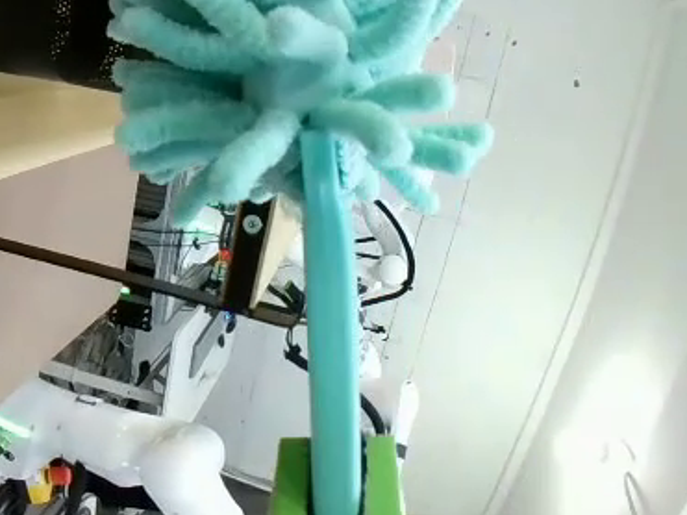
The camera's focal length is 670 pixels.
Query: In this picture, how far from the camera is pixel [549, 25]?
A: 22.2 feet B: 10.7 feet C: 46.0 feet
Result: B
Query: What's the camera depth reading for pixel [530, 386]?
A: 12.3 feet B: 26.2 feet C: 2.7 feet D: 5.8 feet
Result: A
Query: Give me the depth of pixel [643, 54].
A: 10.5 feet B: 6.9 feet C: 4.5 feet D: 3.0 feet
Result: A
